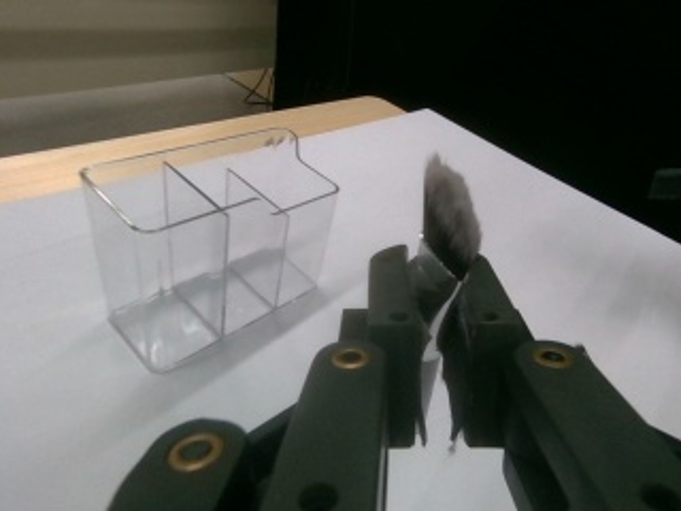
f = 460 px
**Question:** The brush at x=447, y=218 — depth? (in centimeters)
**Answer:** The brush at x=447, y=218 sits about 8.7 cm away.

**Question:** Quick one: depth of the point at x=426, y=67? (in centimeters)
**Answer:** Approximately 129.2 cm.

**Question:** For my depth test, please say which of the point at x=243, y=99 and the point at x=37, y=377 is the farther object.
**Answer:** The point at x=243, y=99 lies farther out.

